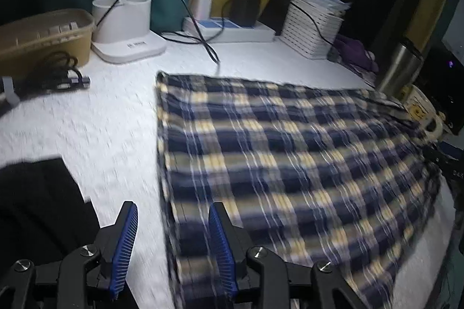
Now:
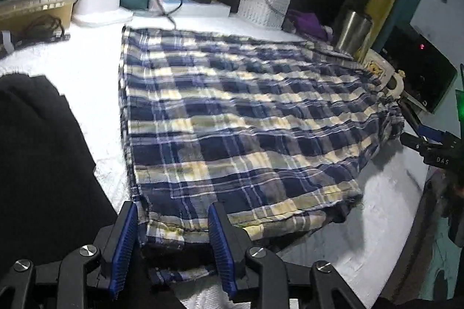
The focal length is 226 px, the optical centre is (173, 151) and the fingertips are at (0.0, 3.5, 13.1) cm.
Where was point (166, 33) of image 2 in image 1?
[212, 85]
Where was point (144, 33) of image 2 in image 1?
[185, 86]
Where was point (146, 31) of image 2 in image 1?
[187, 80]
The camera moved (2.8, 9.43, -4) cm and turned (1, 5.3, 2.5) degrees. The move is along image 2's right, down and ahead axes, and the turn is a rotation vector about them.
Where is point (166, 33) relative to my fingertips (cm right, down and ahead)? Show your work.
Match in image 1: (212, 85)
Lens distortion: too large to triangulate
Estimated depth ≈ 28.6 cm
Right of the camera ≈ -1.0 cm
Down from the camera ≈ -16.5 cm
Offset = (right, down, depth) − fingertips = (-1.0, -16.5, 28.6) − (0.0, 3.5, 13.1) = (-1.0, -20.0, 15.5) cm
Between the fingers? no
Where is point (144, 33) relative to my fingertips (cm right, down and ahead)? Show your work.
Match in image 1: (185, 86)
Lens distortion: too large to triangulate
Estimated depth ≈ 27.6 cm
Right of the camera ≈ -4.0 cm
Down from the camera ≈ -16.1 cm
Offset = (right, down, depth) − fingertips = (-4.0, -16.1, 27.6) − (0.0, 3.5, 13.1) = (-4.0, -19.6, 14.5) cm
Between the fingers? no
